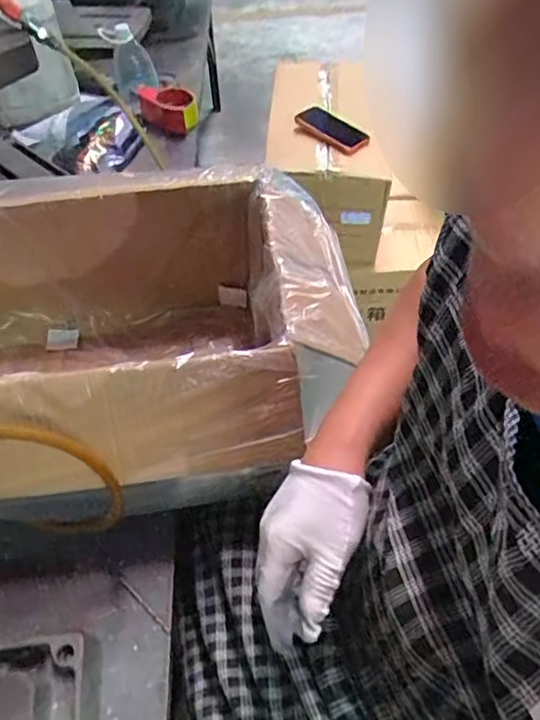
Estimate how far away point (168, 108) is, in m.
1.12
